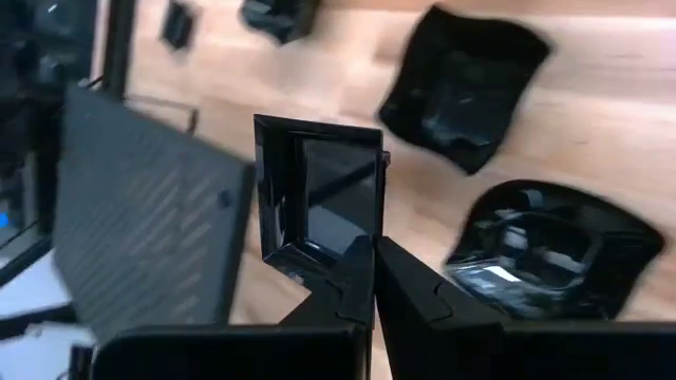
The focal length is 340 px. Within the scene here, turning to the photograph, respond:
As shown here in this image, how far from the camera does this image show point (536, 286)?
0.202m

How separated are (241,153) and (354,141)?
0.299 m

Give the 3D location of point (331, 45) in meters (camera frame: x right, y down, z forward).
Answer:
(-0.013, -0.134, 0.317)

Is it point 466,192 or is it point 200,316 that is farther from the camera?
point 466,192

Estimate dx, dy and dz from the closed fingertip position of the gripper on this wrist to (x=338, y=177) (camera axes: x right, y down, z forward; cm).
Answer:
(-1.3, -2.3, 2.8)

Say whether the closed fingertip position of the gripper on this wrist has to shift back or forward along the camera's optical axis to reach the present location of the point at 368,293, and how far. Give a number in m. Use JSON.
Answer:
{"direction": "back", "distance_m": 0.041}

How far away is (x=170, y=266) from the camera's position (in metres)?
0.220

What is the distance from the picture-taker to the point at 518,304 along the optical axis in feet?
0.679

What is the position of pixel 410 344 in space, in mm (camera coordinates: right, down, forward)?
(13, 31, 68)

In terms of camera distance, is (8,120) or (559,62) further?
(8,120)

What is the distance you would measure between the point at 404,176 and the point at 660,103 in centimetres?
15.5

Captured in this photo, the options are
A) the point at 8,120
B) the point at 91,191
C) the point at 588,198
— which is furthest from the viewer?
the point at 8,120

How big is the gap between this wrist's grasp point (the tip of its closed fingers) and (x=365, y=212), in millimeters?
27

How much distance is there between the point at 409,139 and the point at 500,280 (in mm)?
107

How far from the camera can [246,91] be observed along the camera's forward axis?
1.293 feet

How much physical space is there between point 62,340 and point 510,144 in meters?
0.812

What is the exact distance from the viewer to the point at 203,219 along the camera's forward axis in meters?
0.196

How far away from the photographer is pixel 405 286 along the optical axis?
0.071 m

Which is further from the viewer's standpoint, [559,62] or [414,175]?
[414,175]

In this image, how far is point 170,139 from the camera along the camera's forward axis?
220 mm

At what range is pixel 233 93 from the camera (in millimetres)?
409

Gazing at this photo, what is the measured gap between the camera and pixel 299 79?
342mm

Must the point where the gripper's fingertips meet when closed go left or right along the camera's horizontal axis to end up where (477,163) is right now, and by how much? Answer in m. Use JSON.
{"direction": "right", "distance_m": 0.069}

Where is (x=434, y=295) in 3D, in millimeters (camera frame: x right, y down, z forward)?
(18, 21, 67)

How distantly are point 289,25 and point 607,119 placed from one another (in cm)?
26.3

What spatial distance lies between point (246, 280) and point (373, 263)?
1.118ft

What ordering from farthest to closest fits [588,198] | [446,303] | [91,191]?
[91,191], [588,198], [446,303]
